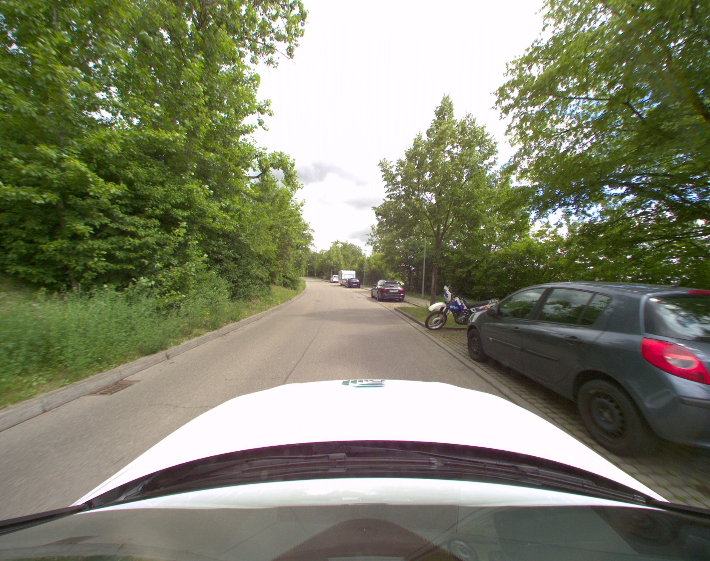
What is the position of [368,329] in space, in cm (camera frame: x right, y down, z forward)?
(27, 154, 811)

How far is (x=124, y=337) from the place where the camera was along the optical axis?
4.29m

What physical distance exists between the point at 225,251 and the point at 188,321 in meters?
3.88

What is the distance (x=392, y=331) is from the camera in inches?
306

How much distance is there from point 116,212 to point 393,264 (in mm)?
24287

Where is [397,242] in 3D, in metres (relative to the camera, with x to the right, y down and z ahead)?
(4.31, -4.11, 30.55)

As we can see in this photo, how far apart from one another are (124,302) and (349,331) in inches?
206

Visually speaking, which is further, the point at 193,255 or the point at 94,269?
the point at 193,255

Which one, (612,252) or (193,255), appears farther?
(612,252)

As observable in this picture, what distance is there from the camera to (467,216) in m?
10.6

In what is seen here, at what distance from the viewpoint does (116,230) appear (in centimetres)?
560

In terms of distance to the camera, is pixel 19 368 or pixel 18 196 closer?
pixel 19 368

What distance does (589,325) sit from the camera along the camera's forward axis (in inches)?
103

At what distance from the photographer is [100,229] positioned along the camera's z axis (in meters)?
5.79

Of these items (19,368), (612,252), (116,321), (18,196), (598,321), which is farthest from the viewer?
(612,252)

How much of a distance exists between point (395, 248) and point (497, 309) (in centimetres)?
2361

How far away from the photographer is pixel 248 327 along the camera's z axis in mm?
8689

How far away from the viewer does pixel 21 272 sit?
15.7 ft

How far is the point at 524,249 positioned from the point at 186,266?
15.4 meters

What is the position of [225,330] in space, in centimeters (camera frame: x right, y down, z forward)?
(-382, 145, 755)

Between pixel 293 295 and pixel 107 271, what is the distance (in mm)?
14835

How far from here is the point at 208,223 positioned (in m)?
7.46

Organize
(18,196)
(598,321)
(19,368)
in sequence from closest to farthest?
(598,321) → (19,368) → (18,196)
